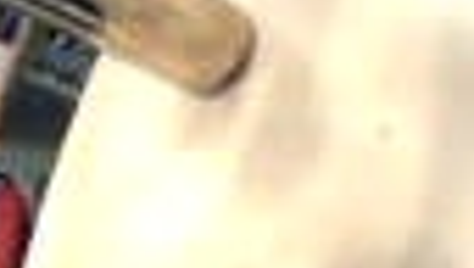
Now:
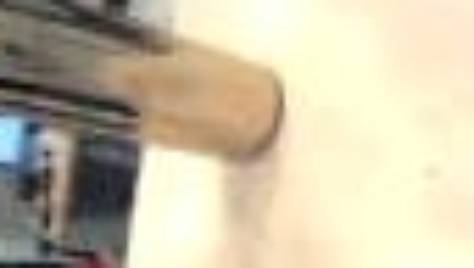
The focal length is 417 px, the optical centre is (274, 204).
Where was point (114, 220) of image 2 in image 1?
[37, 145]
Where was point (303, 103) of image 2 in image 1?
[273, 50]
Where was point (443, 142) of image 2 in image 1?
[402, 110]
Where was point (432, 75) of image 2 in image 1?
[405, 49]
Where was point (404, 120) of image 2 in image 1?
[369, 84]
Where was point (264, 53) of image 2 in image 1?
out of view
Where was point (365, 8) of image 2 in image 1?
out of view
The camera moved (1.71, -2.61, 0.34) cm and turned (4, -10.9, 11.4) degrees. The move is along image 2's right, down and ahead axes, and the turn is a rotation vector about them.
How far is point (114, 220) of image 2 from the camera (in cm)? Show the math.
Match in image 1: (37, 145)
Lens distortion: too large to triangulate
Depth ≈ 233.0 cm
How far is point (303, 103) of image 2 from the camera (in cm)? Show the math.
Match in image 1: (273, 50)
Lens distortion: too large to triangulate
Depth ≈ 36.5 cm
